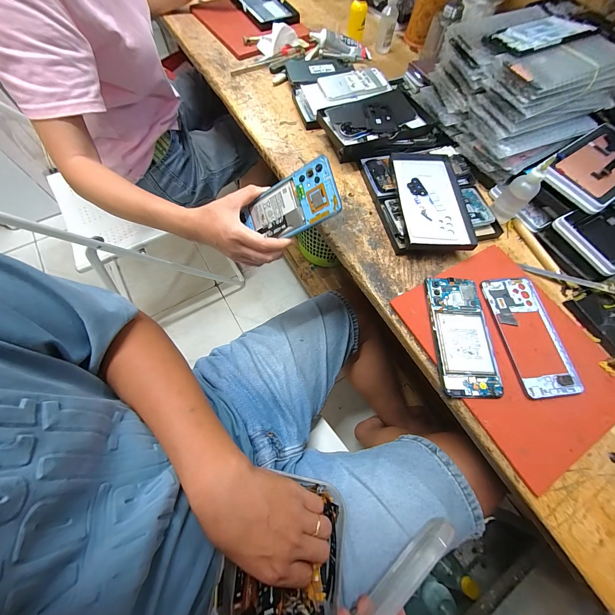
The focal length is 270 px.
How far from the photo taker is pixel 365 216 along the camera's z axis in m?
0.428

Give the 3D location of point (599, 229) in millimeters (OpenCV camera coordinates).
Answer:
(420, -112, 391)

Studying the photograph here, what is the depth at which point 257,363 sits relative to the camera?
48.3cm

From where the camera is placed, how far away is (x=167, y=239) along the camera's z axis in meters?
1.133

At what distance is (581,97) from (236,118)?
0.538 meters

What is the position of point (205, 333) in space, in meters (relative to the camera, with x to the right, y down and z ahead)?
(-0.405, 0.103, 1.083)

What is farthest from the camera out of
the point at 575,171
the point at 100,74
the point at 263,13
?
the point at 263,13

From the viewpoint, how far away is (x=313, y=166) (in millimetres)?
334

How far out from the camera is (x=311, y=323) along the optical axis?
0.545m

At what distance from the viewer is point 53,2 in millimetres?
344

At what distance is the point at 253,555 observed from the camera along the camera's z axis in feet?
0.820

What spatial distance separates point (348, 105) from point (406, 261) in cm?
30.1

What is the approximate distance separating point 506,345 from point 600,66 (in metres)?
0.383

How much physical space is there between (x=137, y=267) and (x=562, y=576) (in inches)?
53.12

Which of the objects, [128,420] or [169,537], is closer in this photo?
[169,537]

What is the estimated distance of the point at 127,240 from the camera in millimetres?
722

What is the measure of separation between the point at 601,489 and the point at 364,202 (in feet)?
1.472

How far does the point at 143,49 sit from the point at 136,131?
142 millimetres

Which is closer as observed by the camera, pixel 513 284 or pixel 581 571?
pixel 581 571

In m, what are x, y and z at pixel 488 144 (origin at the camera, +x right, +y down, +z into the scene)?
(0.273, -0.245, 0.411)

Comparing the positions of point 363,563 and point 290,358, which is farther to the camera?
point 290,358

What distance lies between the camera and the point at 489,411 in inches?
12.25

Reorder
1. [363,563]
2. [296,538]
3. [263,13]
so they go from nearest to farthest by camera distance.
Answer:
1. [296,538]
2. [363,563]
3. [263,13]
